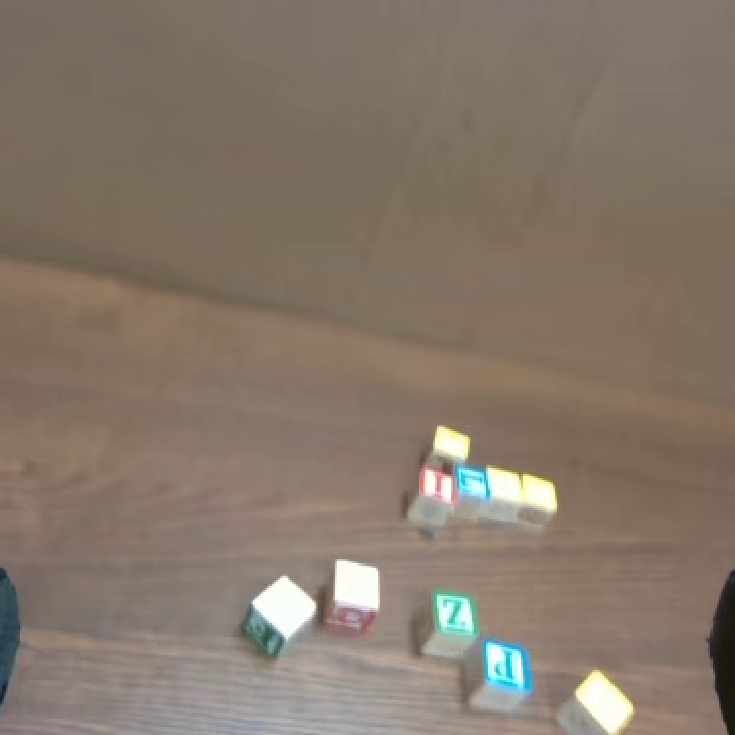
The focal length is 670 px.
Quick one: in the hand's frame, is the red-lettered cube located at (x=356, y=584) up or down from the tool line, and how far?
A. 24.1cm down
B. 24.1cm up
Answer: A. 24.1cm down
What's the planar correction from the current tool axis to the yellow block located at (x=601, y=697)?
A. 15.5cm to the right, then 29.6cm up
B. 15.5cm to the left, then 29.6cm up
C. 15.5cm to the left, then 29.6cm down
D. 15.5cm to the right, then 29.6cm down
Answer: D. 15.5cm to the right, then 29.6cm down
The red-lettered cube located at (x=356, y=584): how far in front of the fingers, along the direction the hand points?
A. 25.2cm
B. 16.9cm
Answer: A. 25.2cm
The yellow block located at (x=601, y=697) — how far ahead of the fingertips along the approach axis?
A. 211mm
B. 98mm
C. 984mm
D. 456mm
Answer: A. 211mm
